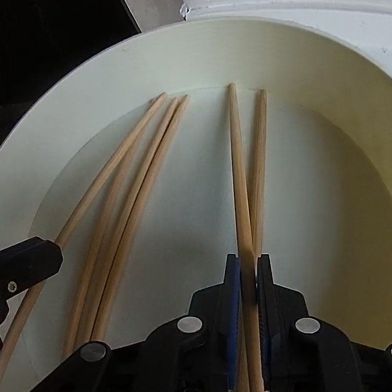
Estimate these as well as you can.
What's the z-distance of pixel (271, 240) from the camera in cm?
15.5
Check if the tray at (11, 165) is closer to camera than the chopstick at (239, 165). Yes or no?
no
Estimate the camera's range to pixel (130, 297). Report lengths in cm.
16.8
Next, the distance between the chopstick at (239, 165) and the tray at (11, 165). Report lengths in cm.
17.2
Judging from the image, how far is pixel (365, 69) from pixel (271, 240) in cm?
10.0
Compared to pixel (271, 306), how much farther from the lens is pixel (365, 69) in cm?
3.6
